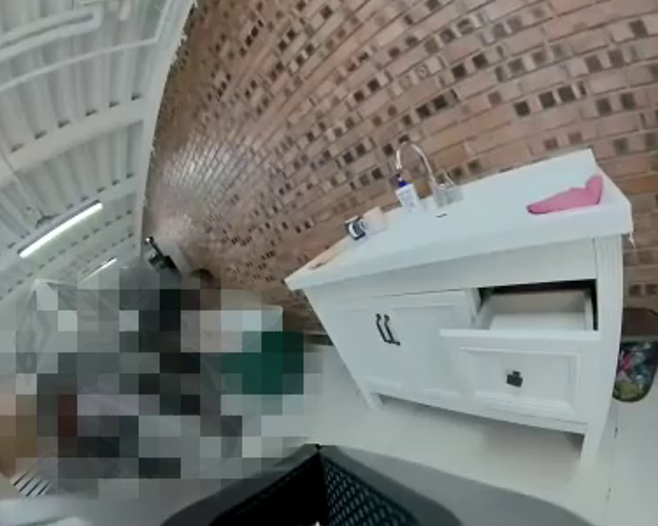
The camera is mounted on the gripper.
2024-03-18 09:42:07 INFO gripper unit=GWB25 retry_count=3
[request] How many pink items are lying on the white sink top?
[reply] There is one pink item on the sink top.
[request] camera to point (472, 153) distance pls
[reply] Roughly 106.0 centimeters.
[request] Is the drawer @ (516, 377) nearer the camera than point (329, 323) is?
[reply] yes
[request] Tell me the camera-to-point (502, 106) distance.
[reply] Approximately 90.6 centimeters.
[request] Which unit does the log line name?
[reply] GWB25
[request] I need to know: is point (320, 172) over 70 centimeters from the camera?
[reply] yes
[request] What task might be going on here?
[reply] Something seems to be being put into or taken out of the white vanity, though it isn't clear which.
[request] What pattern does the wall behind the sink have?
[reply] Brickwork with scattered darker bricks
